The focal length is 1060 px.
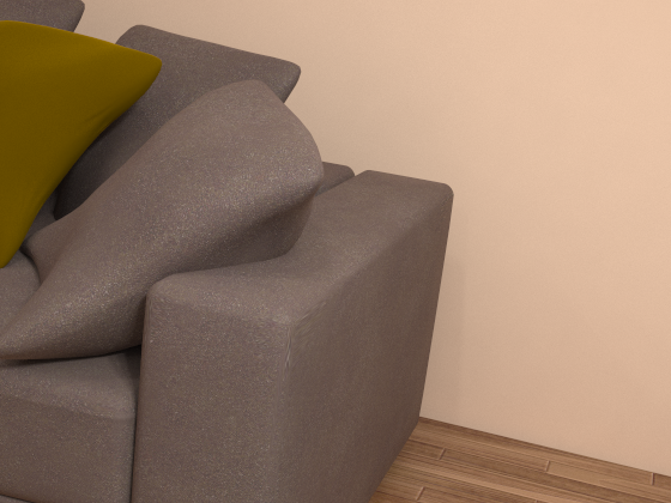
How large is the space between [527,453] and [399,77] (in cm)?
113

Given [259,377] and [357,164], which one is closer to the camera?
[259,377]

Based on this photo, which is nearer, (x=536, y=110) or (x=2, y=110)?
(x=2, y=110)

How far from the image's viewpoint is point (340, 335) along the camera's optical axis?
75.6 inches

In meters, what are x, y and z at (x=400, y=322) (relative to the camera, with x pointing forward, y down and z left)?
(2.41, 0.16, -0.15)

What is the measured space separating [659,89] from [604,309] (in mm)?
612

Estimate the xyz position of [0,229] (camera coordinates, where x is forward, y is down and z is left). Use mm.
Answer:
(2232, -46, 701)

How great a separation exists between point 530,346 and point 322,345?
1.34 meters

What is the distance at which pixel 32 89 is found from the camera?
228 cm

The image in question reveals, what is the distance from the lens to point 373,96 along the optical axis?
3.01 meters

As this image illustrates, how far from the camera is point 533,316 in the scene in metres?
3.00

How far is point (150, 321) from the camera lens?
1.71 meters

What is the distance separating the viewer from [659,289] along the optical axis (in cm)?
288

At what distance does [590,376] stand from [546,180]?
573mm

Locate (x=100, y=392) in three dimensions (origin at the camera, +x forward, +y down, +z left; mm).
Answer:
(1788, 238, 398)

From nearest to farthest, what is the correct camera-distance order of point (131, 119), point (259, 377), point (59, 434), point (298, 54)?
point (259, 377), point (59, 434), point (131, 119), point (298, 54)

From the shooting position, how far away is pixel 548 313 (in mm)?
2988

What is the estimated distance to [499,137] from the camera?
292cm

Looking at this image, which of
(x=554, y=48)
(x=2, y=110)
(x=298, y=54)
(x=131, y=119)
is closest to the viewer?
(x=2, y=110)

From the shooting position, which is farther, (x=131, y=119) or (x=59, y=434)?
(x=131, y=119)

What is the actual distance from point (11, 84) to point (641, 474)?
6.44 ft

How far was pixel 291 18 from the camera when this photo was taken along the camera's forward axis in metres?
3.03

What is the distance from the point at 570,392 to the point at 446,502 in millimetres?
567
